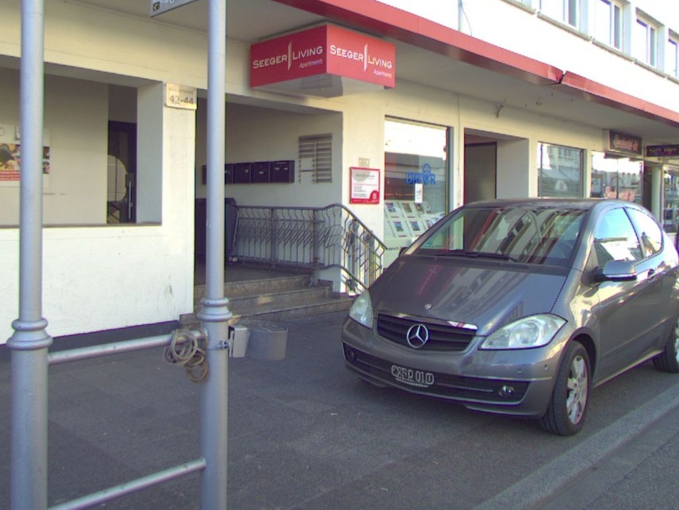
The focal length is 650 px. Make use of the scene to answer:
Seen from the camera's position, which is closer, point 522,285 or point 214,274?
point 522,285

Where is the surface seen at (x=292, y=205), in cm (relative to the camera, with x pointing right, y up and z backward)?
(-69, 69, -933)

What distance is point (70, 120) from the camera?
790 cm

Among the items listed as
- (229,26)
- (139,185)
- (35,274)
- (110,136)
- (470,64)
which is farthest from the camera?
(470,64)

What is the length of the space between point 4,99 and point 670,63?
19375 millimetres

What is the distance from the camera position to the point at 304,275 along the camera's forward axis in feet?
30.5

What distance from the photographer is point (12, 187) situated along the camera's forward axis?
290 inches

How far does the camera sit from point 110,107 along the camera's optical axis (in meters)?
10.1

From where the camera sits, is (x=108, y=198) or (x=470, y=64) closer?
(x=108, y=198)

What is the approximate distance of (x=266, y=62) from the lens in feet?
23.9

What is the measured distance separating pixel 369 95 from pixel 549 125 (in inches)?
242

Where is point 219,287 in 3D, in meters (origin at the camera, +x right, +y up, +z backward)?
(-1.51, -0.40, -8.08)

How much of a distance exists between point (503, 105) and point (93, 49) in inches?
340

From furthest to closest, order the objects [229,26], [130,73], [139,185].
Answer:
1. [139,185]
2. [130,73]
3. [229,26]

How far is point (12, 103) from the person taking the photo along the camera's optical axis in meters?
7.30

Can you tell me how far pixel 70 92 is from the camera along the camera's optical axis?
25.8 ft

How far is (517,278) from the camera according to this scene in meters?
4.84

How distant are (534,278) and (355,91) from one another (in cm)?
511

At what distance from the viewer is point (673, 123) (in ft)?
55.0

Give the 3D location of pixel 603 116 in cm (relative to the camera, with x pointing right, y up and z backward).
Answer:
(584, 301, -1524)

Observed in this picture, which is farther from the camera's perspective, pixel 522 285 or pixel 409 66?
pixel 409 66

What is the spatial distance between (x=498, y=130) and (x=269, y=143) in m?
5.17

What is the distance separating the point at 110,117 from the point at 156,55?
13.2 ft
